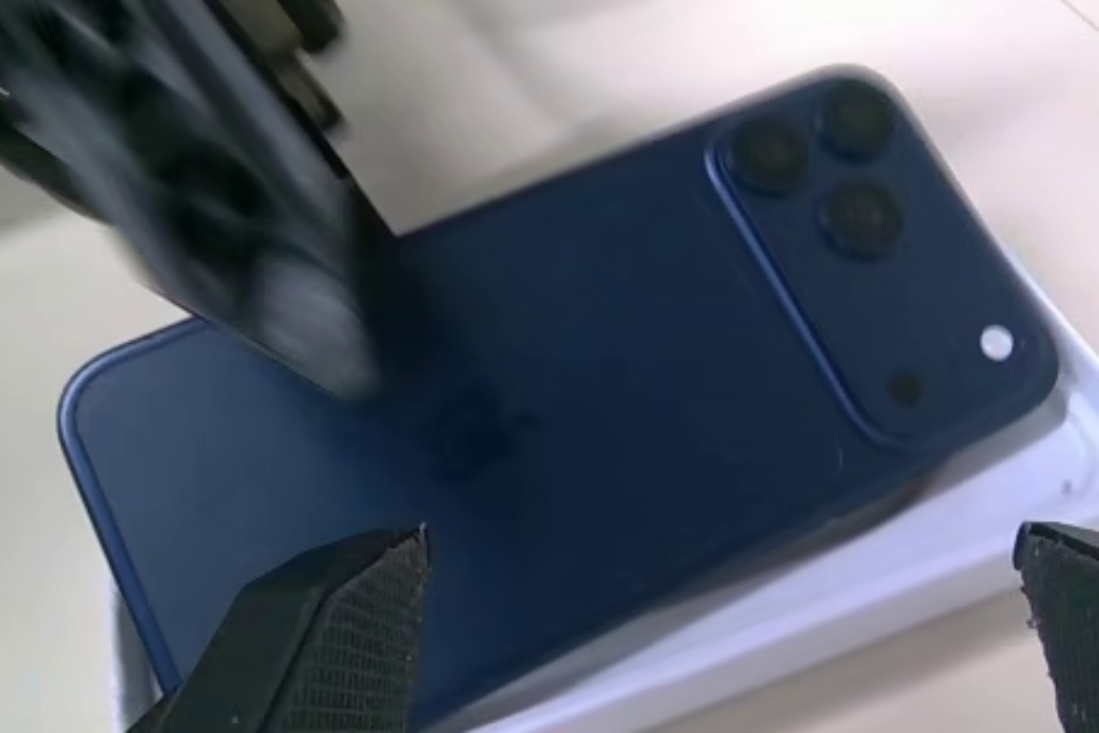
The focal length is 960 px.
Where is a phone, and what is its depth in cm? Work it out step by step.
Pixel: (697, 350)
Edges: (125, 597), (991, 239)
Span in the image = √((991 − 125)² + (597 − 239)²) = 937 px
Real span ≈ 15.8 cm
Depth = focal length × real span ÷ span in the image = 960 × 15.8 ÷ 937 = 16.2 cm
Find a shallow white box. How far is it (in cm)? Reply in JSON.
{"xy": [1085, 459], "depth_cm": 17.4}
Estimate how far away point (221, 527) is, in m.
0.141
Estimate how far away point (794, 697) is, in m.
0.160
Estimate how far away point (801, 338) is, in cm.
16.7
